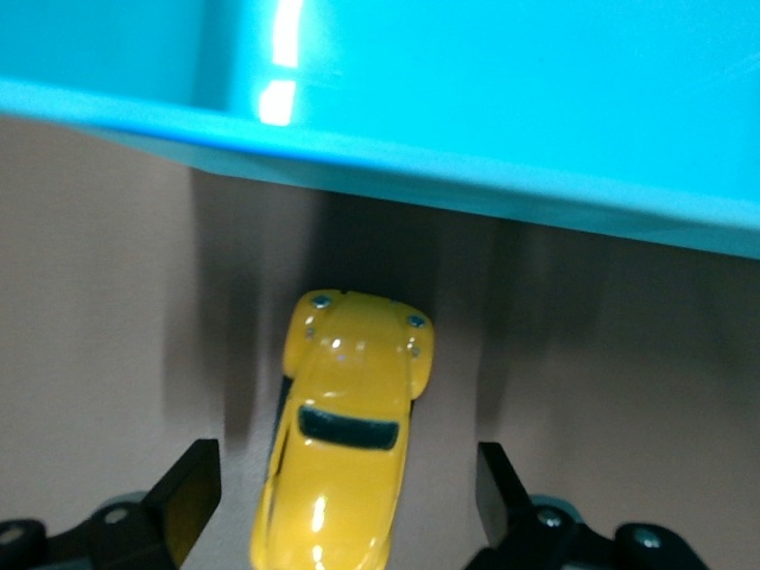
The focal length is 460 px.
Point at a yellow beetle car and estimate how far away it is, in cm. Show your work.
Position in the image: (358, 361)
Edges: (279, 426), (407, 448)
Span in pixels = √((407 − 279)² + (448 − 426)²) = 130 px
Physical span ≈ 3.8 cm
Distance = focal length × physical span / span in pixels = 460 × 3.8 / 130 = 13.4 cm
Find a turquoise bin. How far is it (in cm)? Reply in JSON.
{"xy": [600, 115], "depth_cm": 16.5}
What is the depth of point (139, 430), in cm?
16.0
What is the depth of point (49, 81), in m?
0.087
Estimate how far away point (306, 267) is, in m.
0.161
